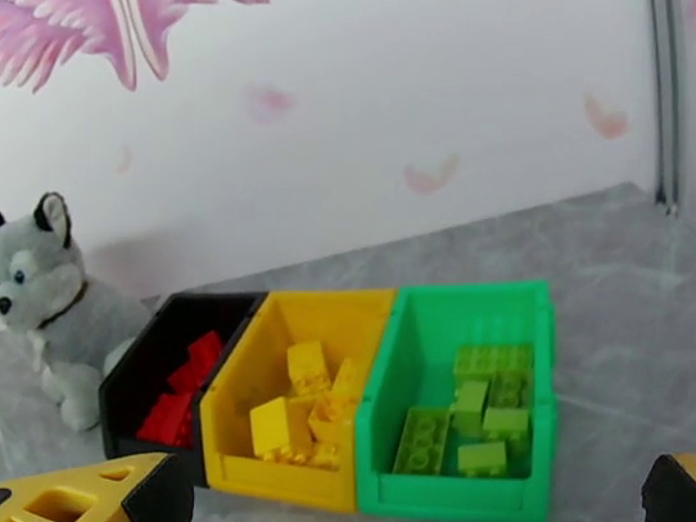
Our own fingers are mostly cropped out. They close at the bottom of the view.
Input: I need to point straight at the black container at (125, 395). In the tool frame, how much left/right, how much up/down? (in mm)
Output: 255 millimetres left / 235 millimetres down
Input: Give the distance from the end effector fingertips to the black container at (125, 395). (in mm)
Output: 421 millimetres
